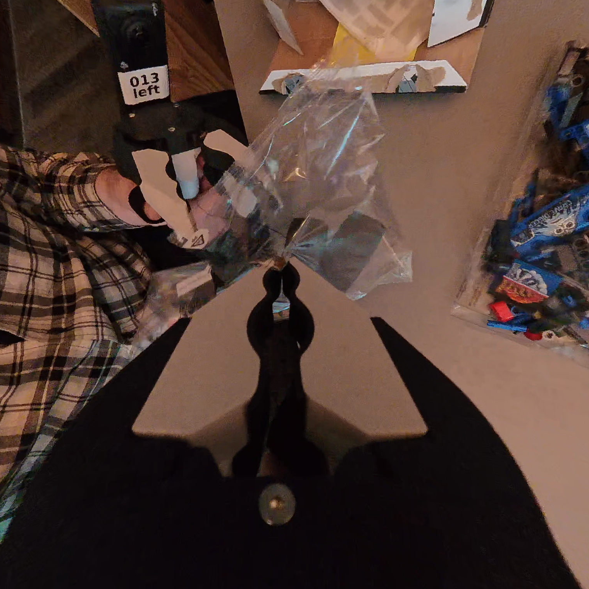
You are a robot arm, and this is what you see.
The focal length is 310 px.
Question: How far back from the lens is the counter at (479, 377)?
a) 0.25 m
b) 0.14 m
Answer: a

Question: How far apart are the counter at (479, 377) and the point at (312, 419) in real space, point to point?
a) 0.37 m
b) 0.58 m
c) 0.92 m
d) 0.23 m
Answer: d

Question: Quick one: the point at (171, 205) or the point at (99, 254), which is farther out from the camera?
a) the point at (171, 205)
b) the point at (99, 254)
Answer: b

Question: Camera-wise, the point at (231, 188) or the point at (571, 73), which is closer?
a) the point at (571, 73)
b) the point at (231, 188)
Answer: b

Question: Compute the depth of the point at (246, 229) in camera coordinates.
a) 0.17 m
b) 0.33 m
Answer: a

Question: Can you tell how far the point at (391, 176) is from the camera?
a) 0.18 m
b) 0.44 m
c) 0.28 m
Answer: c

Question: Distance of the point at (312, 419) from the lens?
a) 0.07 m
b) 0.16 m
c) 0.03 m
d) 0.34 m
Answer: a

